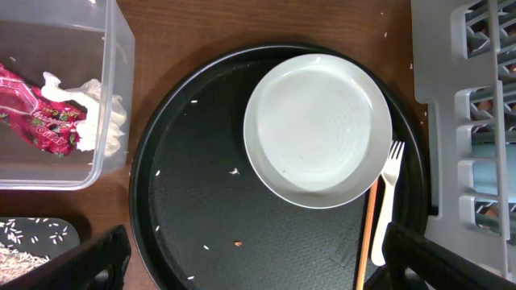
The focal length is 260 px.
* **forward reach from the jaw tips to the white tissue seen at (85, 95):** 0.196 metres
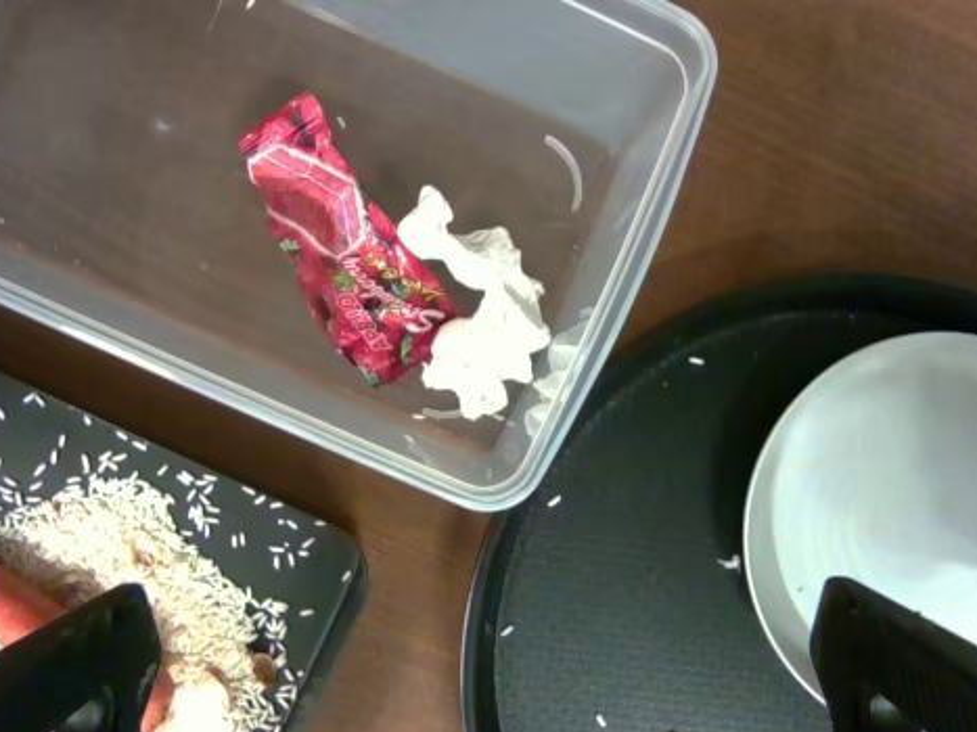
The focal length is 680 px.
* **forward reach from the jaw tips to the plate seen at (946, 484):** 0.200 metres
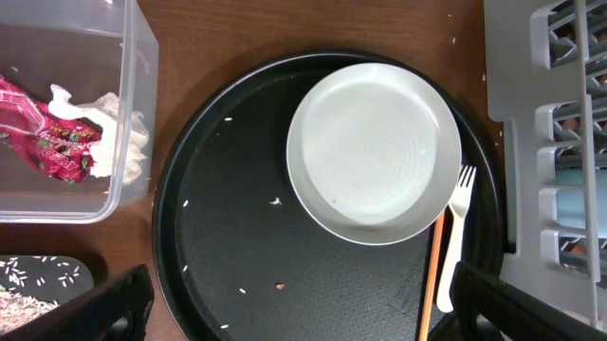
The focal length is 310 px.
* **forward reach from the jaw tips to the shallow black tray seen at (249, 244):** 0.177 metres
